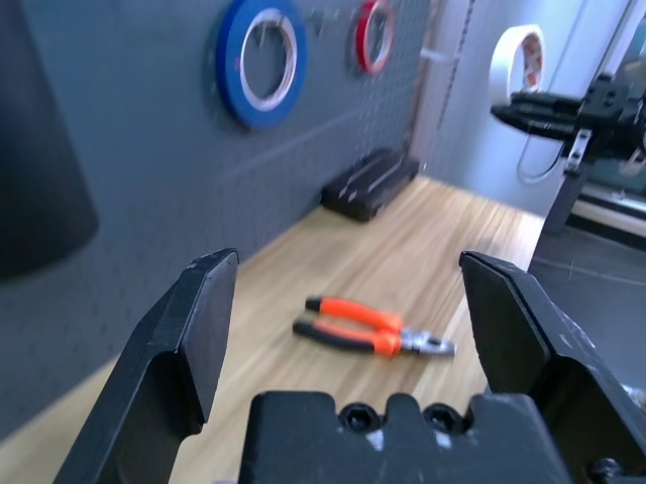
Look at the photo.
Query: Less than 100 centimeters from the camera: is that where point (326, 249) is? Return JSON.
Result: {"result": true}
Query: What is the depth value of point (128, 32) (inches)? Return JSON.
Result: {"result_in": 10.3}
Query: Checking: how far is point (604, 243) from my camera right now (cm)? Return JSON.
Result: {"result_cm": 166.1}
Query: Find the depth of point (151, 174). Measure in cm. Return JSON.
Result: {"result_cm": 31.7}
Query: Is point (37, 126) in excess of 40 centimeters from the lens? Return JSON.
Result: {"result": false}
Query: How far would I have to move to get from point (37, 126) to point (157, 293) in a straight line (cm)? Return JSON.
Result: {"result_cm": 24.4}
